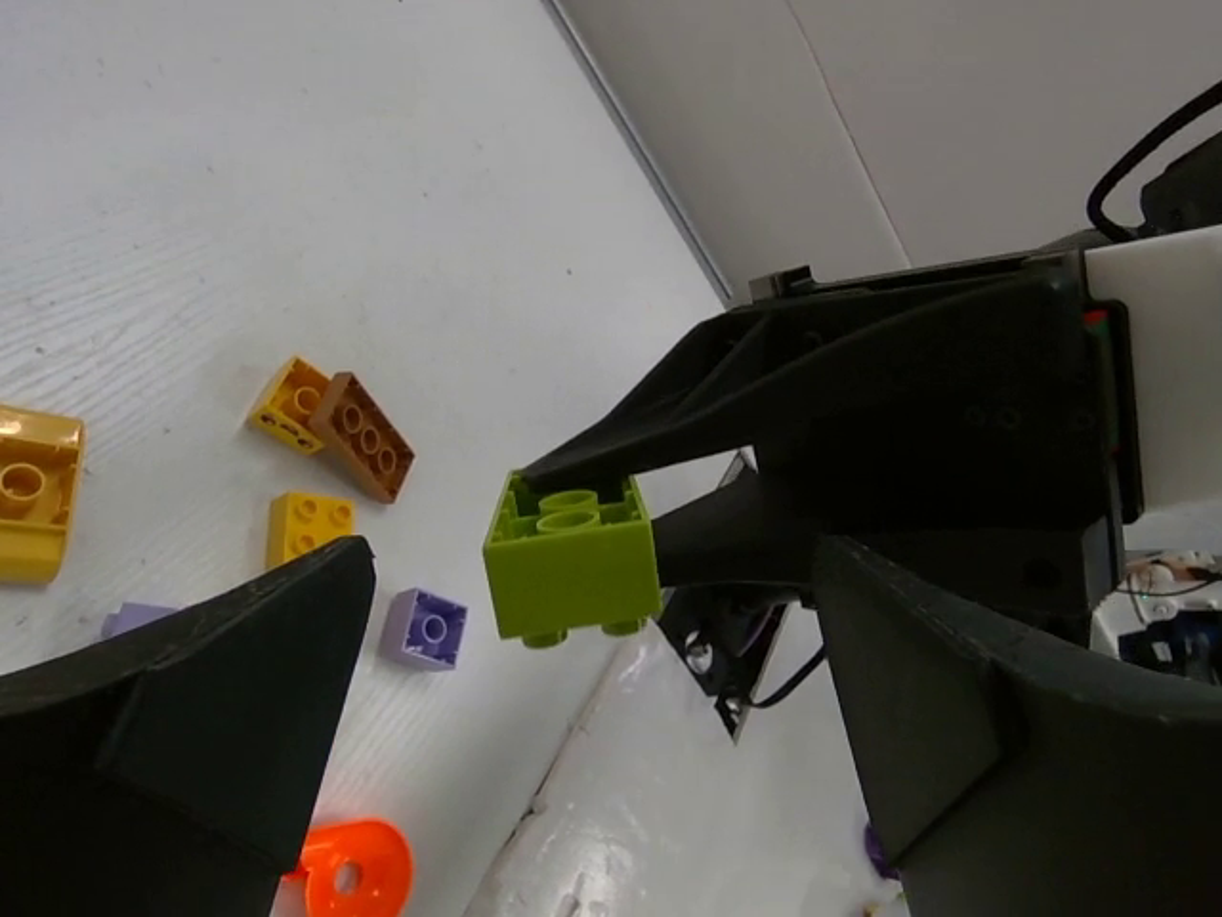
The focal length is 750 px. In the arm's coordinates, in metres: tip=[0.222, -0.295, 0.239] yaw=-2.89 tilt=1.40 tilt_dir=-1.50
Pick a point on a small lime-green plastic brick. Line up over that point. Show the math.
Small lime-green plastic brick: pixel (569, 562)
Spot straight below the gripper: (587, 550)
Error right in the picture ≈ -0.004 m
Error up in the picture ≈ -0.002 m
Picture right, in the arm's axes = (cos(yaw), sin(yaw)) = (cos(-2.89), sin(-2.89)) = (-0.969, -0.249)
Picture up, in the arm's axes = (-sin(yaw), cos(yaw)) = (0.249, -0.969)
Move = error right · picture right + error up · picture up = -0.004 · (-0.969, -0.249) + (-0.002) · (0.249, -0.969) = (0.003, 0.003) m
Target = tip + move = (0.222, -0.295) + (0.003, 0.003) = (0.225, -0.292) m
Distance to move = √(0.003² + 0.003²) = 0.004 m
Lined up before moving (within 0.02 m)? 0.004 < 0.02, so yes
